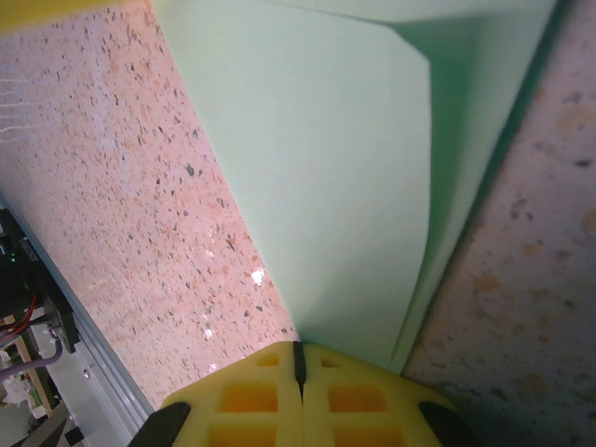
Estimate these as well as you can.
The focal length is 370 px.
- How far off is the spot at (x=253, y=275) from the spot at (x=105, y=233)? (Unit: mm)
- Around 120 mm.
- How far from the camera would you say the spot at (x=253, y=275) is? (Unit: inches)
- Estimated at 3.9 in.
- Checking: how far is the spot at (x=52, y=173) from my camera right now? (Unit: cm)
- It's roughly 22.1 cm from the lens.
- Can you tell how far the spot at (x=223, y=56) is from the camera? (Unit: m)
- Around 0.078 m.
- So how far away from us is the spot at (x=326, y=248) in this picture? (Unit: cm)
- Looks like 7.4 cm.
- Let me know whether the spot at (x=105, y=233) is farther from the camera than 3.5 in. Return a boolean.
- true
